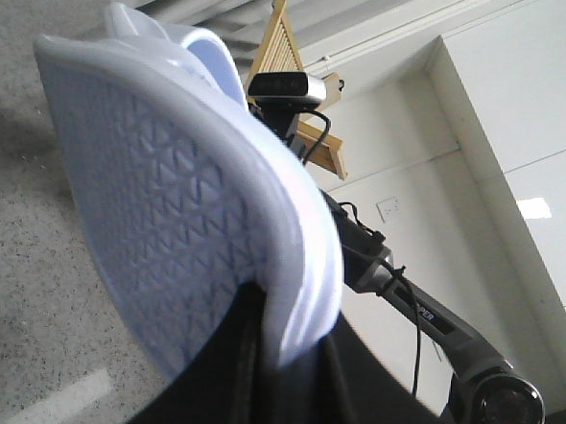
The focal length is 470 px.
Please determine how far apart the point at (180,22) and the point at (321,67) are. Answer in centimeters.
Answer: Roughly 53.1cm.
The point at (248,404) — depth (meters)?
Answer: Roughly 0.072m.
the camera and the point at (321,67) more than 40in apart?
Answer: Yes.
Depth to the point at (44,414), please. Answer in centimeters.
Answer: Roughly 33.4cm.
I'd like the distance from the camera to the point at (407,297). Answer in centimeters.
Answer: Roughly 47.1cm.
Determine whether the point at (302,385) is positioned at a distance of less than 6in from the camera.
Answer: Yes.
